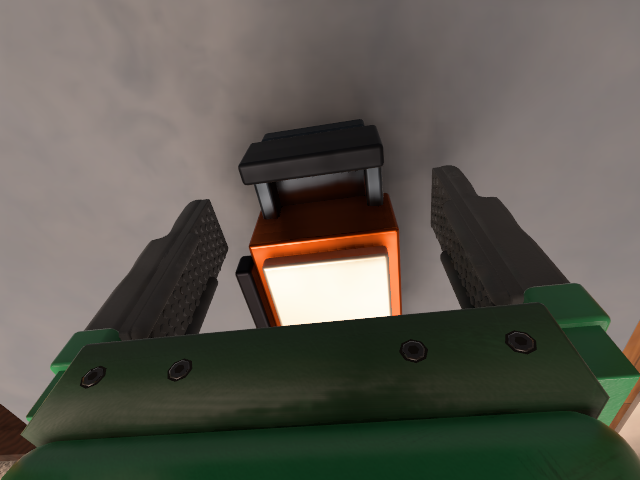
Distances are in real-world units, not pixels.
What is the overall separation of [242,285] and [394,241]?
7.2 cm

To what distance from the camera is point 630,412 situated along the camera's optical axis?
1.569 m

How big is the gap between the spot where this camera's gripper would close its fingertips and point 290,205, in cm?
3.1

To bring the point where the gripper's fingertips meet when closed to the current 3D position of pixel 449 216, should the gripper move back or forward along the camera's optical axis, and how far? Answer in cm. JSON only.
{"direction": "back", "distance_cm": 4.0}

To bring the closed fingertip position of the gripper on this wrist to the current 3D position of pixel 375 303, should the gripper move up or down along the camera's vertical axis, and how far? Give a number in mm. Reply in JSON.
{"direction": "down", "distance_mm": 43}

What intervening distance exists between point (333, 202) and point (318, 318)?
58mm

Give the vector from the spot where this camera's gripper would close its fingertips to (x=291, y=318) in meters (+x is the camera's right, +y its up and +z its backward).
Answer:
(-0.015, -0.051, -0.015)

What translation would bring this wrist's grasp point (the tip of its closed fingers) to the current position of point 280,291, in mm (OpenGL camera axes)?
(-19, -37, -5)

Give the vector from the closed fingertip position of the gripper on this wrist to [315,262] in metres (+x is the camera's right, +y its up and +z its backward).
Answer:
(-0.003, -0.023, 0.005)

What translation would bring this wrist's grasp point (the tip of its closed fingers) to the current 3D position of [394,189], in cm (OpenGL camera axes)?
(4.0, 1.5, -3.5)

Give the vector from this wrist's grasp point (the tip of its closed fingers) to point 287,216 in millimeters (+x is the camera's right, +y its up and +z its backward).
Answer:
(-17, -1, -17)

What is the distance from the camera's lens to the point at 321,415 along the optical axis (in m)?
0.053

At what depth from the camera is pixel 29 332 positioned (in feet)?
0.877

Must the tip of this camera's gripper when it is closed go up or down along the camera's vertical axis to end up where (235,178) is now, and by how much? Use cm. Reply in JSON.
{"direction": "up", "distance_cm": 2.1}

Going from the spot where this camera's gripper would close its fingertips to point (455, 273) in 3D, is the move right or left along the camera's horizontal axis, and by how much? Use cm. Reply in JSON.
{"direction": "right", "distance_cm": 4.7}

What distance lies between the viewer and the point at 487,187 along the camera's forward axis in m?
0.185

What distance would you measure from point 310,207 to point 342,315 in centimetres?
5.6

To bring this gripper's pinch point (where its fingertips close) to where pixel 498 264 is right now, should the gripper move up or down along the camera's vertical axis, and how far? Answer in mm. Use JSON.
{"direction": "down", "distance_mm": 19}

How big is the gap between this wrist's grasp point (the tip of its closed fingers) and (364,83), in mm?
62

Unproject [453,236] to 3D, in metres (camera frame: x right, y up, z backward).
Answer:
(0.046, 0.001, -0.118)
